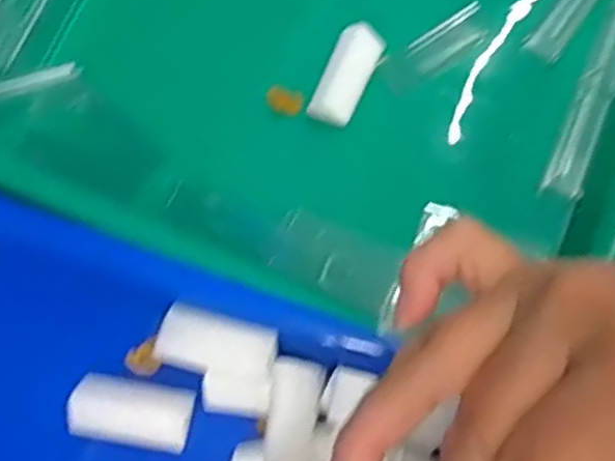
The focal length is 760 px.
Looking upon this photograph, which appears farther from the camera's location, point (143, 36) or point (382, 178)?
point (143, 36)

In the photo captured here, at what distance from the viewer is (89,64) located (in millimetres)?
363

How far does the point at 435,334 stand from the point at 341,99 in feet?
0.53

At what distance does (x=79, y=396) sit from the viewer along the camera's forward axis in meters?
0.31

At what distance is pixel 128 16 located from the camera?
0.38 m

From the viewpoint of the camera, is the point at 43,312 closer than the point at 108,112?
Yes

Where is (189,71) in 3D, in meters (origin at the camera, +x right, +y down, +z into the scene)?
(-0.058, -0.078, 0.372)

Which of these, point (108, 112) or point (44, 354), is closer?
point (44, 354)

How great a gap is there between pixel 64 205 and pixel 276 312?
99 millimetres

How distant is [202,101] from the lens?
1.199 ft

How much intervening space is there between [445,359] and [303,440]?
0.10 metres

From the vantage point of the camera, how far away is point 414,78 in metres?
0.35

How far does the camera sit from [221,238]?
31.9 centimetres

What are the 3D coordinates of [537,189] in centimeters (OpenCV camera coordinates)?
(10.2, -1.9, 33.3)

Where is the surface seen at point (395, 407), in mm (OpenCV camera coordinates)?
(23, 46, 204)

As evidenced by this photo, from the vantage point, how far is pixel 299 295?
30.4 cm

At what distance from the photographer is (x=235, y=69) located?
14.67 inches

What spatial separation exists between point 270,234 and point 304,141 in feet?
0.17

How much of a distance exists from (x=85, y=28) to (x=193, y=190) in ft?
0.34

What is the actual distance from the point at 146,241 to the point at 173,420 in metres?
0.07

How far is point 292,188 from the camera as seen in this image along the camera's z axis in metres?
0.34
